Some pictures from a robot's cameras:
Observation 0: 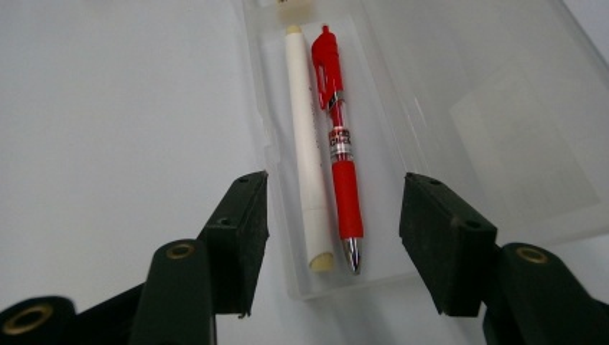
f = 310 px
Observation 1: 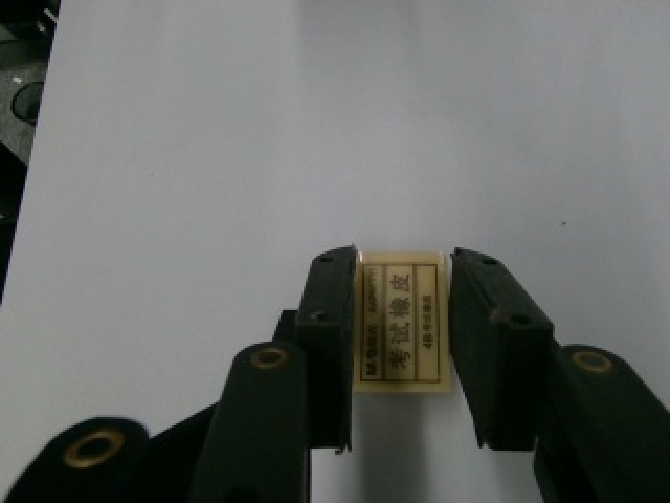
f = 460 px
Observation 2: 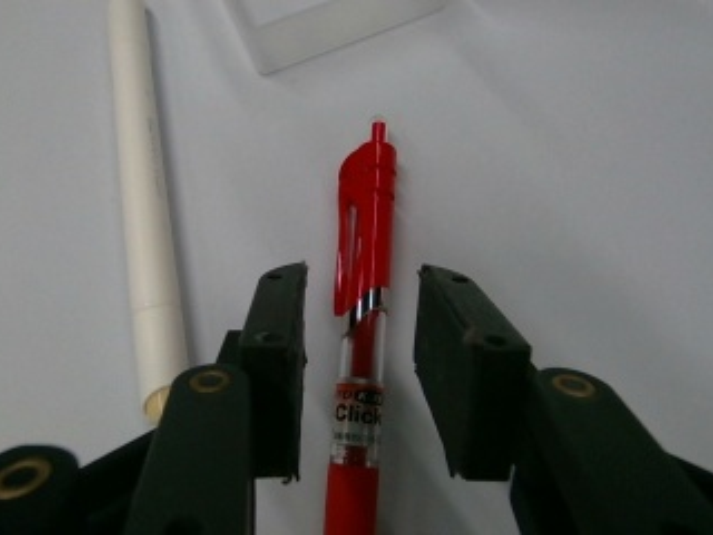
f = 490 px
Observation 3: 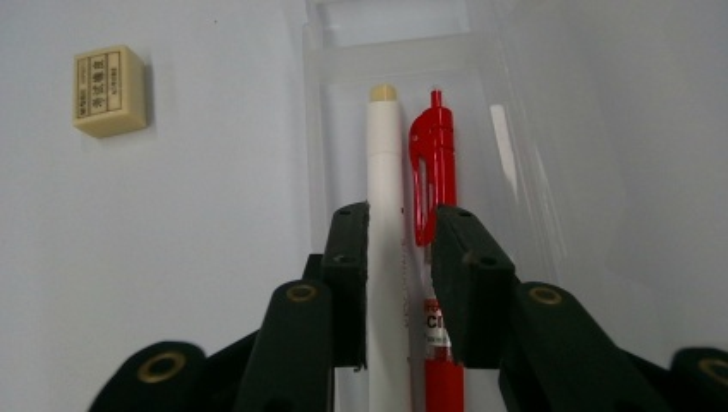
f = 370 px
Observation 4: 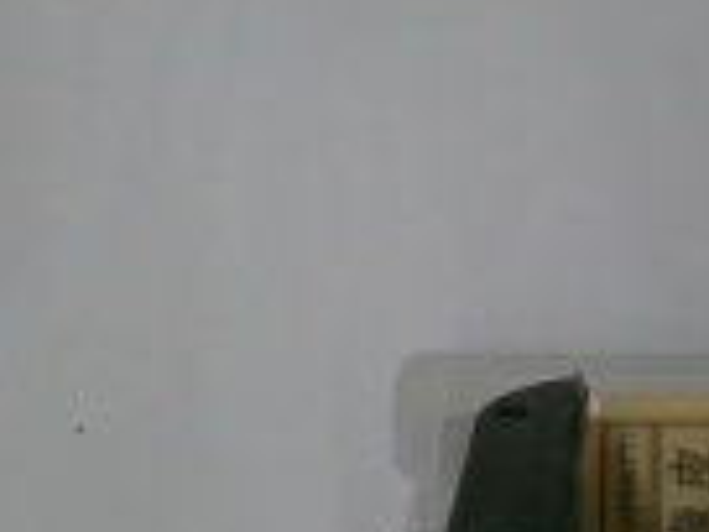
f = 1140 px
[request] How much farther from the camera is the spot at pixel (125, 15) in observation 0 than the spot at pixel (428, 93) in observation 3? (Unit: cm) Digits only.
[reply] 8.2
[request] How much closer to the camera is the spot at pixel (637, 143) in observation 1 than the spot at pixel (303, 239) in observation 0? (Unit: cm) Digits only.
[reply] 3.2
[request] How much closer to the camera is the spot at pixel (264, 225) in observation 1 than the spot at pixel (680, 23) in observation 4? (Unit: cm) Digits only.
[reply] 2.2
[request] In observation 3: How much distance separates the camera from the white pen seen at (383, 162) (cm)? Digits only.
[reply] 13.0
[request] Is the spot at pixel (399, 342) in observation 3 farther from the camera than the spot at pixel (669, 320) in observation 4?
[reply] no
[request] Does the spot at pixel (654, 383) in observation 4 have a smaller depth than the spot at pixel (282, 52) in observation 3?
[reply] yes
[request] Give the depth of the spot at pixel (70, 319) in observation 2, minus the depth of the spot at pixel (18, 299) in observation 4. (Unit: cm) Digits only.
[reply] -3.1
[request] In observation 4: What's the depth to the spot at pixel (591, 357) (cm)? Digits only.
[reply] 14.1
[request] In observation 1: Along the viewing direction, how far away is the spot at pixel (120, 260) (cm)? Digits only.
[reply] 13.6
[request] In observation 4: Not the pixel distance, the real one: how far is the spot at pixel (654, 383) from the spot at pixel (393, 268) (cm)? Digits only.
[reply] 3.7
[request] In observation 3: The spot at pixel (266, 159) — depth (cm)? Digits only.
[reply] 14.5
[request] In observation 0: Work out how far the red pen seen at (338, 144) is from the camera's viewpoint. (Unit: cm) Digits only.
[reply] 15.9
